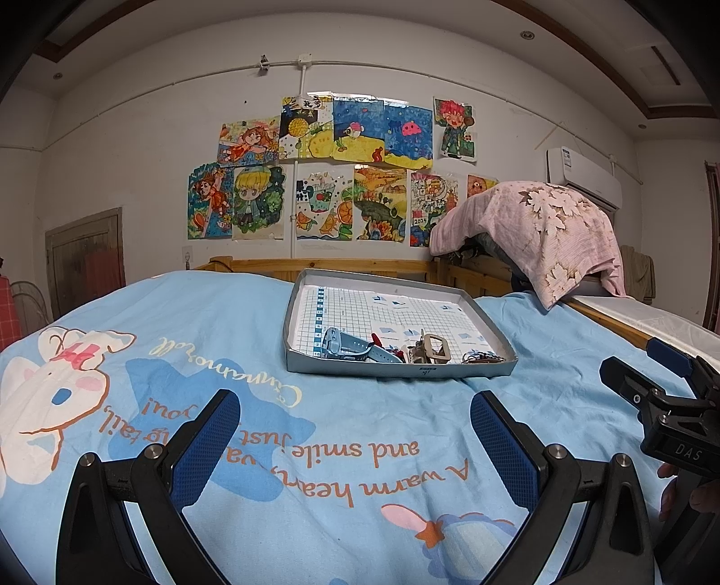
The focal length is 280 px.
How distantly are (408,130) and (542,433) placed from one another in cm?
137.5

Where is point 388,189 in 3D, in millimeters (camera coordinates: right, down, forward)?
(153, -585, 1217)

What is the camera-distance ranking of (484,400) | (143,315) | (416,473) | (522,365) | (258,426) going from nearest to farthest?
(484,400), (416,473), (258,426), (143,315), (522,365)

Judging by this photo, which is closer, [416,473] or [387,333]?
[416,473]

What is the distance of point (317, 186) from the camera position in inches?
46.21

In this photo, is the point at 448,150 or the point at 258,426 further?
the point at 448,150

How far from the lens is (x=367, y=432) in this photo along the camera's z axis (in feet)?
0.838

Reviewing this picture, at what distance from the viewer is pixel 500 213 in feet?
2.347

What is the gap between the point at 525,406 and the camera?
0.928 feet

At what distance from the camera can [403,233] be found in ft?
4.227

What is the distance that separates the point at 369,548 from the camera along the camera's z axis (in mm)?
133

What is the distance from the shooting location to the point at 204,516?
12.1 centimetres

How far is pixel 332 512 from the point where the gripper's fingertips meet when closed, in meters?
0.117

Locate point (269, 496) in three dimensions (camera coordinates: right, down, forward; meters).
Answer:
(-0.060, 0.126, 0.153)

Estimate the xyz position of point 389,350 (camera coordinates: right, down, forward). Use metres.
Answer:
(0.049, 0.055, 0.397)

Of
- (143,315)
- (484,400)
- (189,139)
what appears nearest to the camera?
(484,400)

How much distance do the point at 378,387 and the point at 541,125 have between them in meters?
1.923

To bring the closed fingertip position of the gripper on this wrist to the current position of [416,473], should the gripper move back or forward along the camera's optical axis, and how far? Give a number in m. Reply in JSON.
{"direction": "forward", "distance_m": 0.071}

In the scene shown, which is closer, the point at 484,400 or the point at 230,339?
the point at 484,400

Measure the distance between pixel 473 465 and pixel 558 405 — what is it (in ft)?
0.528

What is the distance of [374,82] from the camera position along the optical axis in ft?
3.398

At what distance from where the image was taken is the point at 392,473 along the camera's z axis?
20.5cm

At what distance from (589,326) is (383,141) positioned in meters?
1.167

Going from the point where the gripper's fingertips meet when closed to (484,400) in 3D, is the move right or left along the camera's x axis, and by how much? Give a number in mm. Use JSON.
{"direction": "right", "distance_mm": 50}

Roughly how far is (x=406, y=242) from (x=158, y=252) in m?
1.282

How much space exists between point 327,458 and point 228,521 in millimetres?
110

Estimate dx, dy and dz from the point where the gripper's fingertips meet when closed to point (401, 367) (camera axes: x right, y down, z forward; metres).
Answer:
(0.058, 0.035, 0.214)
